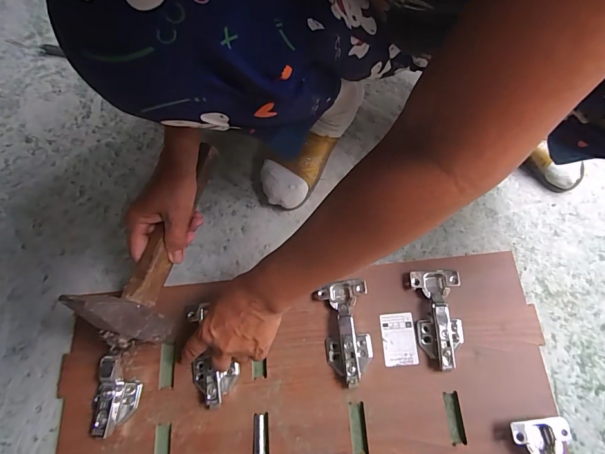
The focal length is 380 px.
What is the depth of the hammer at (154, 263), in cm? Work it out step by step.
Opposite edges: (213, 148), (67, 307)
Real size parallel to the image plane ≈ 24.4 cm
Size in the image = √((213 - 67)² + (307 - 148)²) = 216 px
Distance from the camera = focal length · real size / size in the image = 380 · 24.4 / 216 = 42.9 cm
